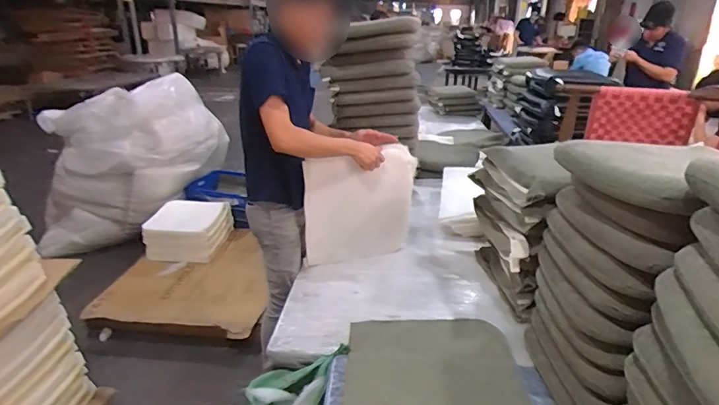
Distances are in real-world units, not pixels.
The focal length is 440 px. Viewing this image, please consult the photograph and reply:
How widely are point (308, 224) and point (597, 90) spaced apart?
1.54 m

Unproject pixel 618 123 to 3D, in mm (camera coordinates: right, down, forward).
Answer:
(1242, -381, 2110)

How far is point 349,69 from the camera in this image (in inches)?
83.51

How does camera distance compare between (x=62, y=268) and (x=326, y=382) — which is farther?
(x=62, y=268)

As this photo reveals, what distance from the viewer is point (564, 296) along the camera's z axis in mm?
1048

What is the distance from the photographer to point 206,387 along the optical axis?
6.576ft

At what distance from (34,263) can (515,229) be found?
1656mm

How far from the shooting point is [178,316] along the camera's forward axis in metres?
2.39

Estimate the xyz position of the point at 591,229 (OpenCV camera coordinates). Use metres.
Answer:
(0.529, 0.062, 1.004)

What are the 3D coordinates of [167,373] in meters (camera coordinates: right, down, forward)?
(-0.928, 0.825, 2.129)

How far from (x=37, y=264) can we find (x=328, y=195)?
1.07 metres

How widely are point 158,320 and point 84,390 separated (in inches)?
26.78

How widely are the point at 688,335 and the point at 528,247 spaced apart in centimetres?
70.4

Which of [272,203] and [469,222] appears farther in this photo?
[469,222]

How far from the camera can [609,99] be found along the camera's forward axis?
210.3cm

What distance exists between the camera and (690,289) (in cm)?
66.5

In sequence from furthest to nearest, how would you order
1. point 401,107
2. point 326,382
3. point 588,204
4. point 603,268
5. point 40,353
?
point 401,107 → point 40,353 → point 326,382 → point 588,204 → point 603,268

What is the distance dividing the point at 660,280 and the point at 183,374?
6.701 ft

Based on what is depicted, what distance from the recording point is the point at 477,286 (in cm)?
163.7

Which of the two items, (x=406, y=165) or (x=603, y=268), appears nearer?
(x=603, y=268)

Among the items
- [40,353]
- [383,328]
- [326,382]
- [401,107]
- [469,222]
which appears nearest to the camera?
[326,382]

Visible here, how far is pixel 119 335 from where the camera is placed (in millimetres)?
2288

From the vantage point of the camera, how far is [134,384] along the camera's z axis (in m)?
2.04
